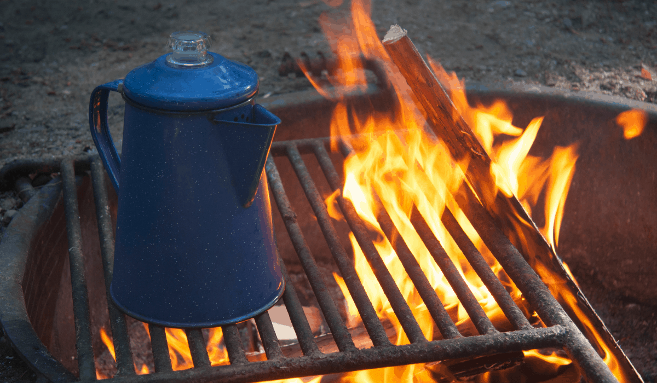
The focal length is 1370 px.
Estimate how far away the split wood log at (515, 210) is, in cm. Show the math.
Opposite edges: (387, 31), (627, 381)
Real size ≈ 38.8 cm
Size in pixels = √((627 - 387)² + (381 - 31)²) = 424 px
Distance from the camera = focal length · real size / size in pixels = 1370 · 38.8 / 424 = 125.4 cm
